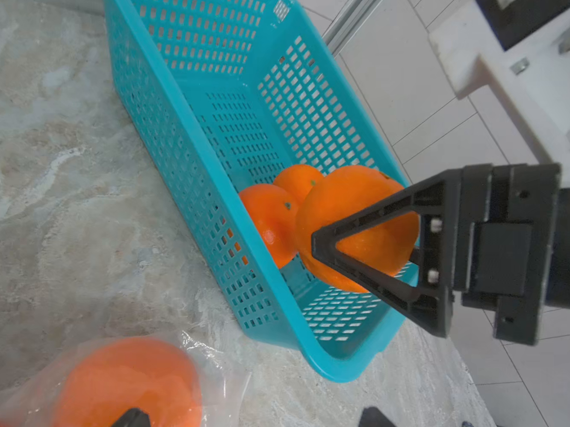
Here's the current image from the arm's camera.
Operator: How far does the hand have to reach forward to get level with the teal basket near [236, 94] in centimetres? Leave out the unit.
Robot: 37
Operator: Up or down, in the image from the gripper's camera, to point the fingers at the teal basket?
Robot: up
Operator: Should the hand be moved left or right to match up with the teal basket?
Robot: left
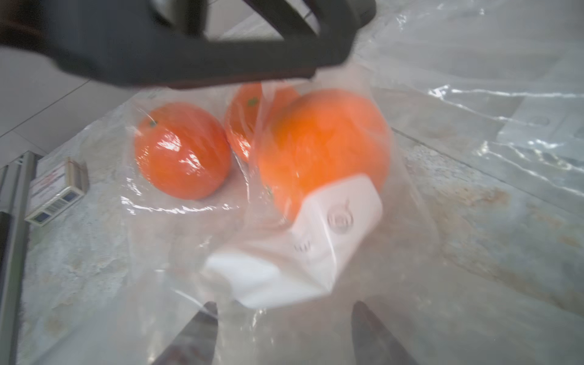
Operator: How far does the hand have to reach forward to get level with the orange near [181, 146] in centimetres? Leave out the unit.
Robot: 9
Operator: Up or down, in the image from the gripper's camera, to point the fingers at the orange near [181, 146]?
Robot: up
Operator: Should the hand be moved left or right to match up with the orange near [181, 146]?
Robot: left
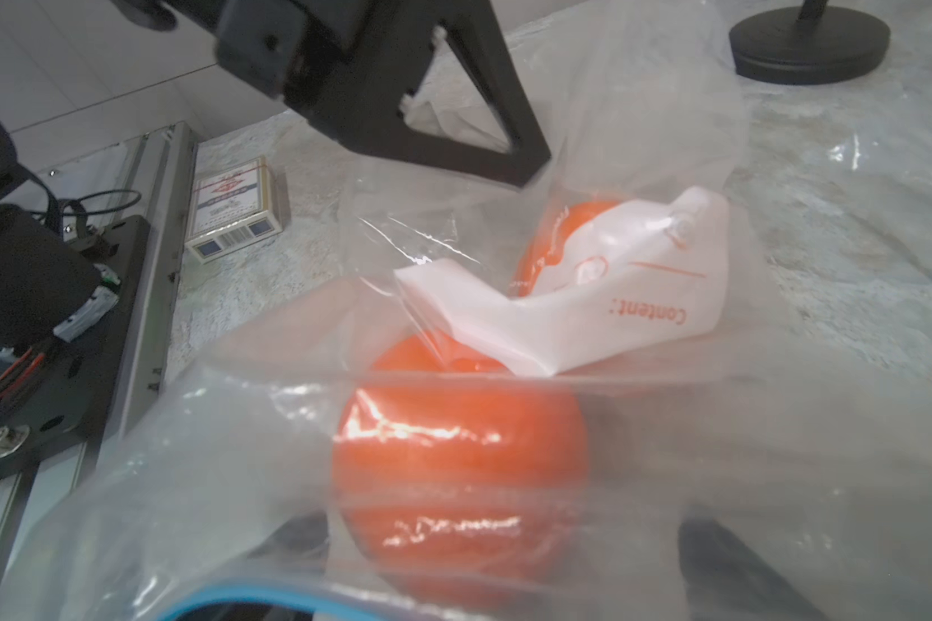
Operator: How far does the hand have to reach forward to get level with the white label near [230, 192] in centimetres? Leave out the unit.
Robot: 25
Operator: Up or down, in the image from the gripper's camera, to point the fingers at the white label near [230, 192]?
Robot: up
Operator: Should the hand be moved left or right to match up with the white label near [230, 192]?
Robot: left
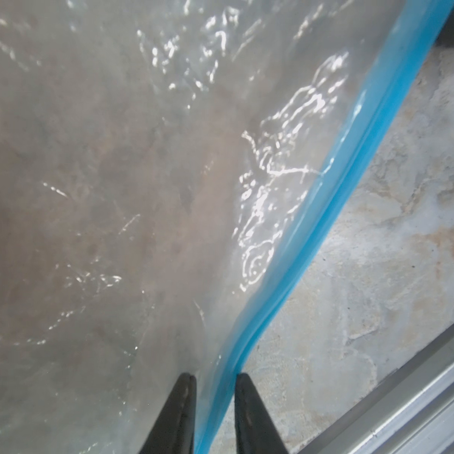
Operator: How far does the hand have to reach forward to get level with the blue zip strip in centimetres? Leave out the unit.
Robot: 8
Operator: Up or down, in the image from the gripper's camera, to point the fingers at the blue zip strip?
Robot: up
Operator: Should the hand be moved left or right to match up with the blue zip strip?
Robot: right
